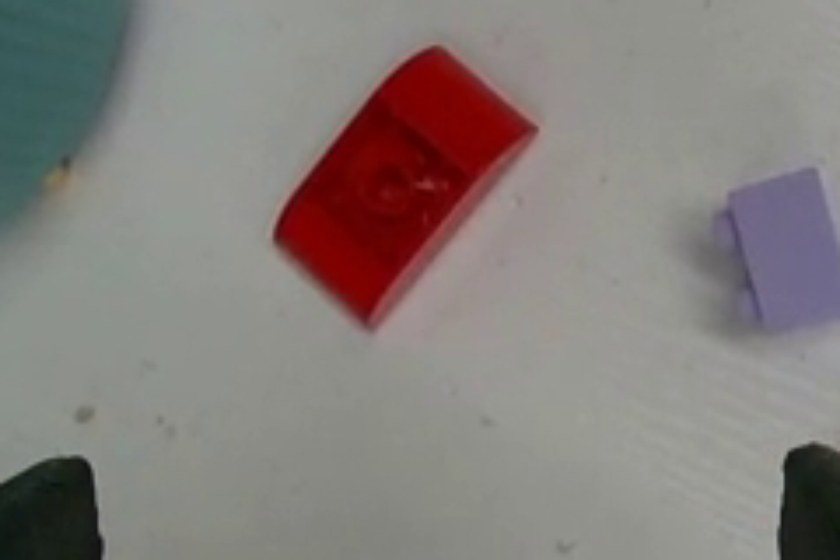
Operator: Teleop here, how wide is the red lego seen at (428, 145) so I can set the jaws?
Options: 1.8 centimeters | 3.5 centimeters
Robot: 3.5 centimeters
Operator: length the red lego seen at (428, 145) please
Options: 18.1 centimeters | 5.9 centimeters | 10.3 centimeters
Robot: 5.9 centimeters
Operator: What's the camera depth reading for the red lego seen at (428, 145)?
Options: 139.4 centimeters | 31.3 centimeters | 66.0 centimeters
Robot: 31.3 centimeters
